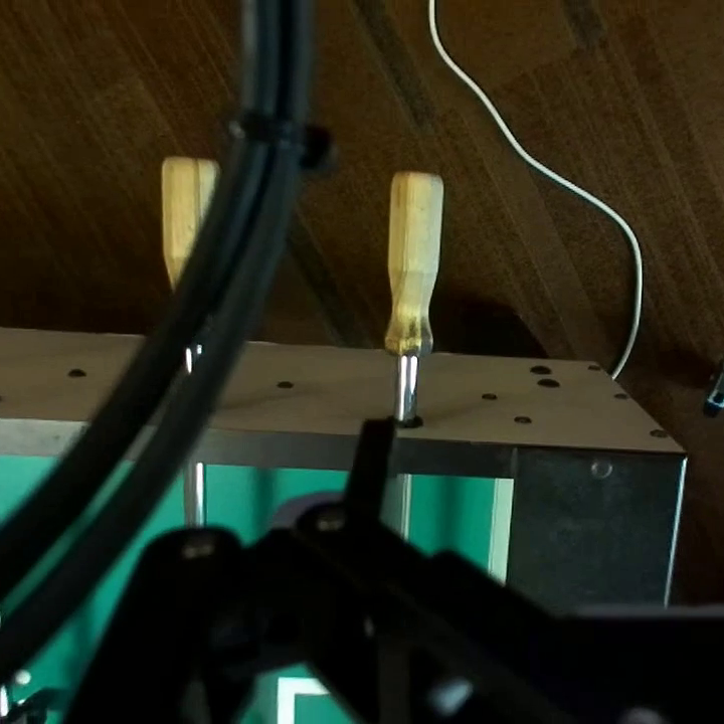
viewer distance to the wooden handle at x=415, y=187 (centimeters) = 48
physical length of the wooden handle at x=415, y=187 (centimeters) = 12
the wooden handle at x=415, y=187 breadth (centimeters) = 3
